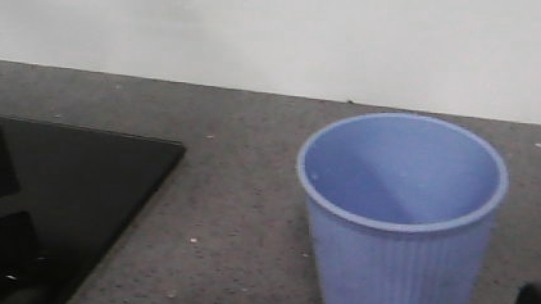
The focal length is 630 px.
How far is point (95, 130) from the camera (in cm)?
47.6
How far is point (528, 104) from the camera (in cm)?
47.1
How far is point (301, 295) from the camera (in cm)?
33.8
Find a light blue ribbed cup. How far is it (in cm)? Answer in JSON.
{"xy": [405, 190], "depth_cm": 29.7}
